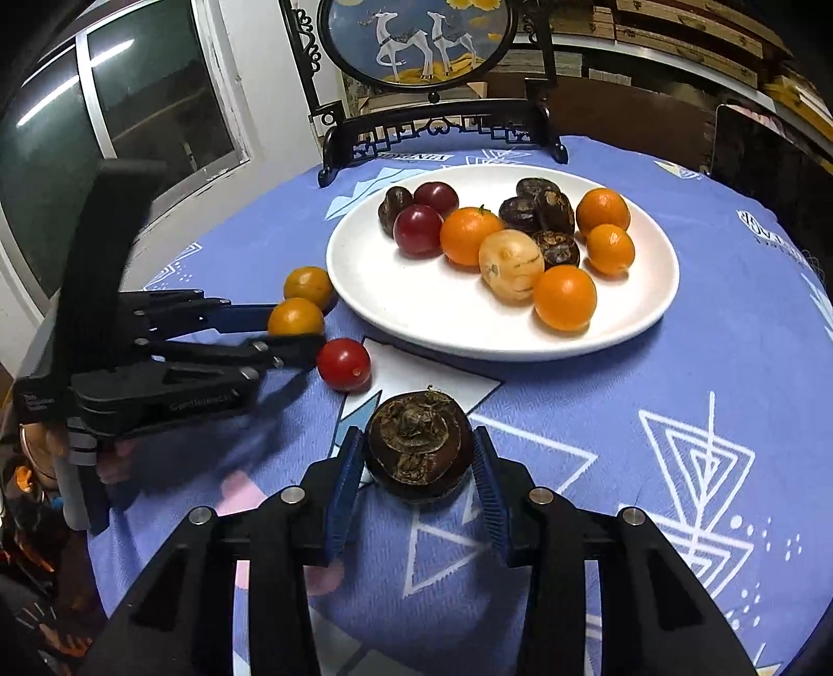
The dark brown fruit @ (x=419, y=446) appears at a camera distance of 10.6cm.
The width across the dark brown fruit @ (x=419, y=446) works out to 3.8cm.
